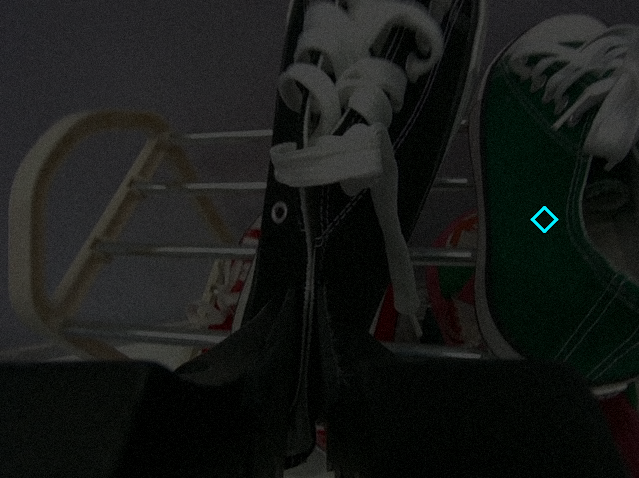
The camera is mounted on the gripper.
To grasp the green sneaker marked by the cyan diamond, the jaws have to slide right.
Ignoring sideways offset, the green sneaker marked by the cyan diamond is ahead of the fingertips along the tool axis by 31 millimetres.
